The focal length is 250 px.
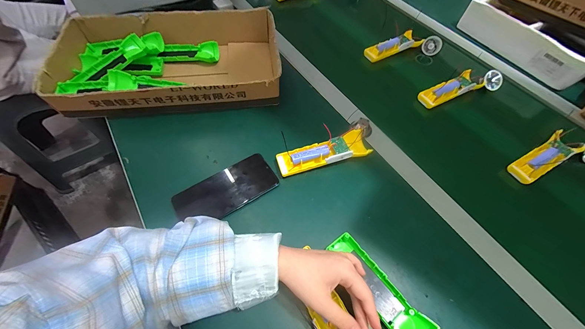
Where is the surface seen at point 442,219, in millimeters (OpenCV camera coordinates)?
(233, 86, 384)

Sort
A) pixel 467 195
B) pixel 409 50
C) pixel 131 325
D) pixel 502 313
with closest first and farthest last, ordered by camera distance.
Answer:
pixel 131 325 < pixel 502 313 < pixel 467 195 < pixel 409 50

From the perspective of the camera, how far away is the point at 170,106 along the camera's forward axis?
0.47 m

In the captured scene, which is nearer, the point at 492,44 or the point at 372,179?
the point at 372,179

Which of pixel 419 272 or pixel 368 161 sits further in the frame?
pixel 368 161

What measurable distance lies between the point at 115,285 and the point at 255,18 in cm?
55.7

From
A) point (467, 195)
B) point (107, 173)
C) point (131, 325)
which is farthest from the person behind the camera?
point (107, 173)

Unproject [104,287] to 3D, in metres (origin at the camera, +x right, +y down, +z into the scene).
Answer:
(-0.175, 0.115, 0.230)

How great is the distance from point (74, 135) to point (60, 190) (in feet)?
1.04

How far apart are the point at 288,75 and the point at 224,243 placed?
35.9 cm

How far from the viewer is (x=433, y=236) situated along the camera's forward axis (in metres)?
0.37

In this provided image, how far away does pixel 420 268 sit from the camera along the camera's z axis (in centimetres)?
35.2

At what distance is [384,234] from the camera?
0.38m

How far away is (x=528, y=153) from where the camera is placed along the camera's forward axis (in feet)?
1.52

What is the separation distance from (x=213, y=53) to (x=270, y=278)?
512 millimetres

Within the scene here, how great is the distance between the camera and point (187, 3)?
2.163 feet

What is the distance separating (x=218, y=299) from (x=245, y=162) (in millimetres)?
220

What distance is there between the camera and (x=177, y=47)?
56.8cm

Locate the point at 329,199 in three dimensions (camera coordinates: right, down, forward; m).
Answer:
(0.062, 0.058, 0.408)

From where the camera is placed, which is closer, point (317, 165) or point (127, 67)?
point (317, 165)

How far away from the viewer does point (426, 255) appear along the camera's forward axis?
360 mm

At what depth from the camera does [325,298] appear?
0.852 ft

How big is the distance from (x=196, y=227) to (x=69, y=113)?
357mm
